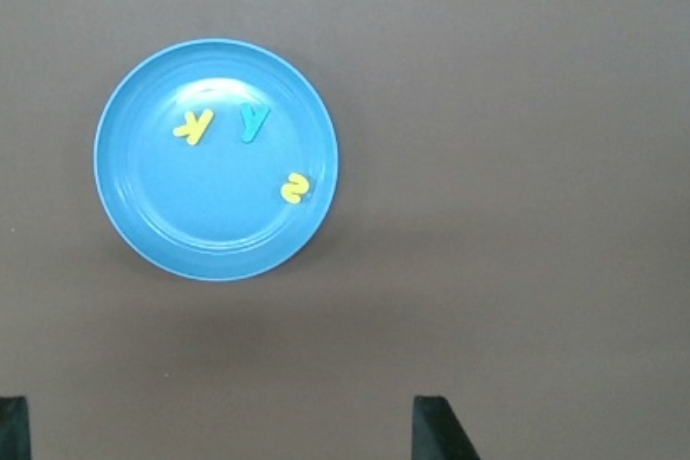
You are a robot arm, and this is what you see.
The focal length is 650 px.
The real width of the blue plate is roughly 199 millimetres.
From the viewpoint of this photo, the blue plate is 546 millimetres away.
